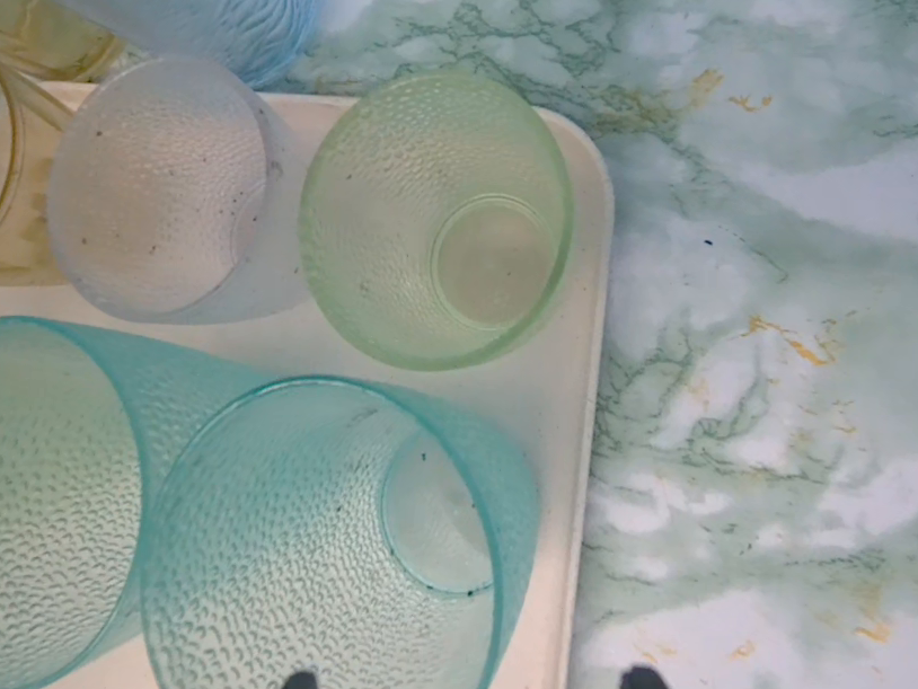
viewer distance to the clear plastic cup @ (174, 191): 21 cm
